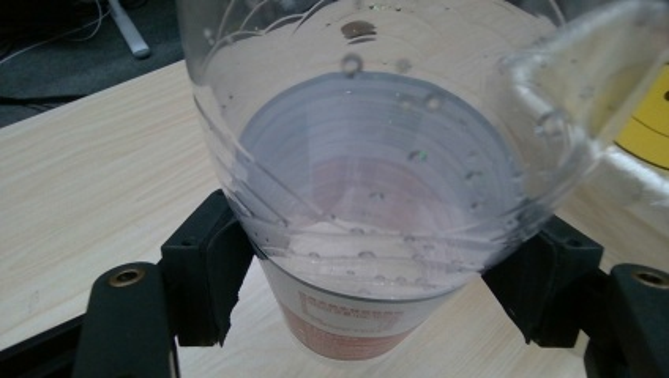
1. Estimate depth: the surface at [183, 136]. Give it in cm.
35.0
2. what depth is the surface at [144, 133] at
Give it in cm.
35.2
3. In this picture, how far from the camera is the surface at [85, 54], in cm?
146.4
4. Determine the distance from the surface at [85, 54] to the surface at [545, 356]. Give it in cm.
186.7
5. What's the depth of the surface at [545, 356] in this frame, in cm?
23.2
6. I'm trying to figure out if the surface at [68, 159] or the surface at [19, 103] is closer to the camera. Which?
surface at [68, 159]
